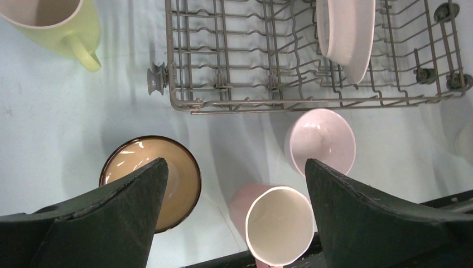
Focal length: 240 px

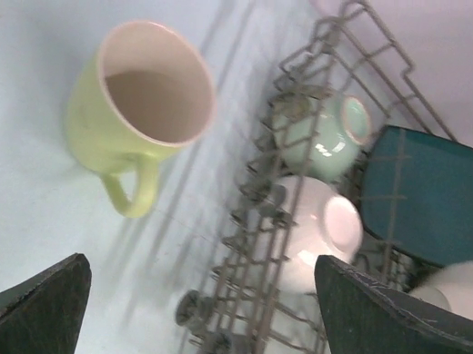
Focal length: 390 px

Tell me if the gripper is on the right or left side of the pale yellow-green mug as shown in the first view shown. right
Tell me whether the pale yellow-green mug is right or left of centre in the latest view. left
